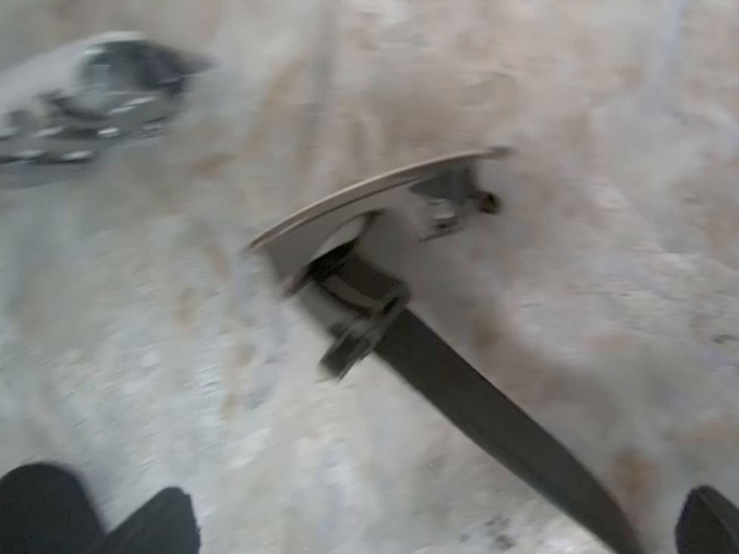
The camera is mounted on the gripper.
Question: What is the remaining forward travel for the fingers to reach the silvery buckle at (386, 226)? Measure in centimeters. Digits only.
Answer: 7.0

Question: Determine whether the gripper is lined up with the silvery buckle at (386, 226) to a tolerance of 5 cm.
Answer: yes

